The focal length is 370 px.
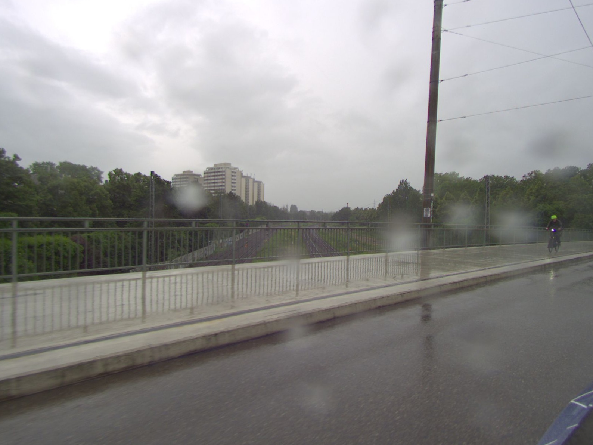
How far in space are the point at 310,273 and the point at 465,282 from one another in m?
3.68

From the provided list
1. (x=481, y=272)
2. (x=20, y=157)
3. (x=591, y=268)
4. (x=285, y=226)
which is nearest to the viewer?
(x=481, y=272)

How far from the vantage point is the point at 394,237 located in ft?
49.9

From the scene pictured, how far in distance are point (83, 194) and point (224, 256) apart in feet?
210

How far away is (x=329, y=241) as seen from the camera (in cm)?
1255

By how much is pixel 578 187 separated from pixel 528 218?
11.8 meters

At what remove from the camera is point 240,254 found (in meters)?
10.2

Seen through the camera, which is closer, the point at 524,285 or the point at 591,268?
the point at 524,285

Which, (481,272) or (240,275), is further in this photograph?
(481,272)

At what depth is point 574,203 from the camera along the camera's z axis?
65099mm

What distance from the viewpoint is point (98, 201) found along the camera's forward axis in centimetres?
6169

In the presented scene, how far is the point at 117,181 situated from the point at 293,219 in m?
67.6

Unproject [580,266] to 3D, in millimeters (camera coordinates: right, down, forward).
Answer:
(10070, 1502, 13473)

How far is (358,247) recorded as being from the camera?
13.6m

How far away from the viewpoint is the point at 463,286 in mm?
8812

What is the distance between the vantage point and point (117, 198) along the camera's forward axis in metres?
69.9

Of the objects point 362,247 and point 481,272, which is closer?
point 481,272

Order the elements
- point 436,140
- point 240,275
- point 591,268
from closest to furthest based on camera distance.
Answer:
point 240,275
point 591,268
point 436,140

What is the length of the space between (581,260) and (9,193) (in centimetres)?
5239

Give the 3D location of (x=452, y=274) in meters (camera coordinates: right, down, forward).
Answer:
(3.87, 1.23, 9.36)

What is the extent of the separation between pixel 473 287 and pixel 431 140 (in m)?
10.1

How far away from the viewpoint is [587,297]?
765 centimetres

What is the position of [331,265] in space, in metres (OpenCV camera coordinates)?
(0.94, 1.14, 10.15)
